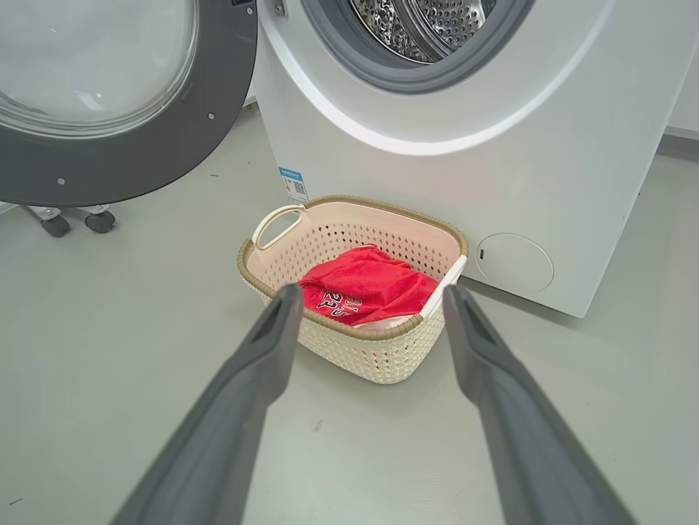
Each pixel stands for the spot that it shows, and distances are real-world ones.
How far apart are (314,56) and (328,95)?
5.3 cm

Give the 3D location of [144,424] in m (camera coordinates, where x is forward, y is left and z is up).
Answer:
(0.474, 0.281, -0.221)

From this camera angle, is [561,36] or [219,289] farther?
[219,289]

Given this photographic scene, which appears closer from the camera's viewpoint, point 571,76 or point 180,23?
point 571,76

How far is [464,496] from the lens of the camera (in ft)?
1.18

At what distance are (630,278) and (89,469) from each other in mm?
824

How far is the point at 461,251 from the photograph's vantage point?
446 mm

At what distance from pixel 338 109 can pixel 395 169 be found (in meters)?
0.12

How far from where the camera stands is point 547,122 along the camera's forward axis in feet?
1.22

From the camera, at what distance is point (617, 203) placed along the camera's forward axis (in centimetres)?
37.5

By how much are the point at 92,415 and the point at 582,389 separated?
0.67m

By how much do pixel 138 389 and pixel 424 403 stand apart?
41.6cm

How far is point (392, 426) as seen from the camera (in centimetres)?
42.9

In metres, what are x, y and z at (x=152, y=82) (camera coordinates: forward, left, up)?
(0.431, 0.229, 0.209)

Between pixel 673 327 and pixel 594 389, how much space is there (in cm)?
17.0

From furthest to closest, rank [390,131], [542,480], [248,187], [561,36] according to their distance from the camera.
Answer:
1. [248,187]
2. [390,131]
3. [561,36]
4. [542,480]

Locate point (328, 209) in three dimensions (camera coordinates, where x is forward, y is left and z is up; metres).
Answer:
(0.589, 0.035, 0.085)

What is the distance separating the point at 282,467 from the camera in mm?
409

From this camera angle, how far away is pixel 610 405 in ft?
1.34

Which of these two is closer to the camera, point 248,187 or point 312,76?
point 312,76

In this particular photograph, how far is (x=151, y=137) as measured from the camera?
461 millimetres

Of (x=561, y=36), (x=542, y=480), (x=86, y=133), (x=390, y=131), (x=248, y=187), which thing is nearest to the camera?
(x=542, y=480)

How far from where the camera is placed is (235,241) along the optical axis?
0.79 metres
